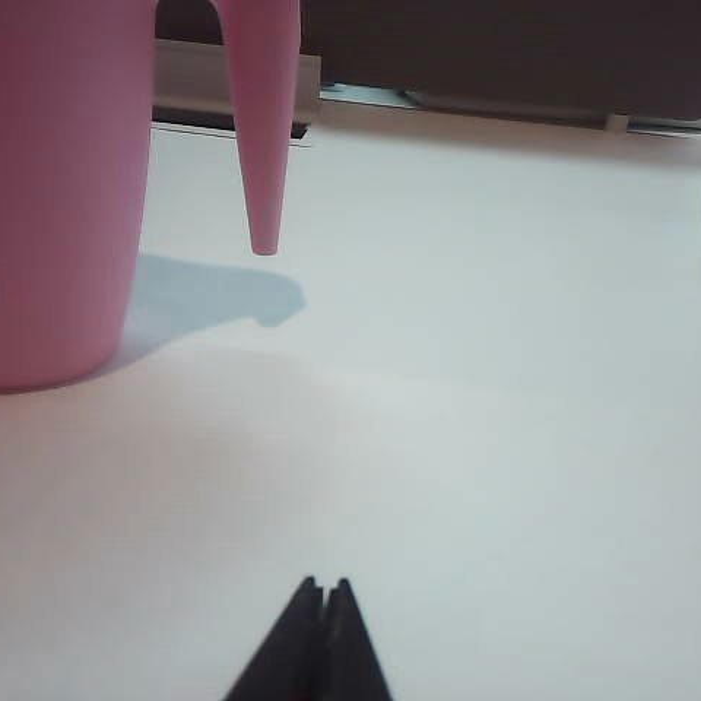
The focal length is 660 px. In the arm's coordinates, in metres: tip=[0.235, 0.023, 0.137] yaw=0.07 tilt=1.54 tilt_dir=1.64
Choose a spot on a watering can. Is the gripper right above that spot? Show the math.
Watering can: at (22, 192)
Where the gripper would land: below the image
Error right in the image ≈ -0.136 m
Error up in the image ≈ 0.186 m
Image right, in the arm's axes = (cos(yaw), sin(yaw)) = (cos(0.07), sin(0.07)) = (0.998, 0.070)
Image up, in the arm's axes = (-sin(yaw), cos(yaw)) = (-0.070, 0.998)
Move = error right × image right + error up × image up = -0.136 × (0.998, 0.070) + 0.186 × (-0.070, 0.998) = (-0.149, 0.176) m
Target = tip + move = (0.235, 0.023) + (-0.149, 0.176) = (0.086, 0.199) m
Length of the move = √((-0.149)² + 0.176²) = 0.231 m
Lined up (within 0.02 m)? 0.231 ≥ 0.02, so no
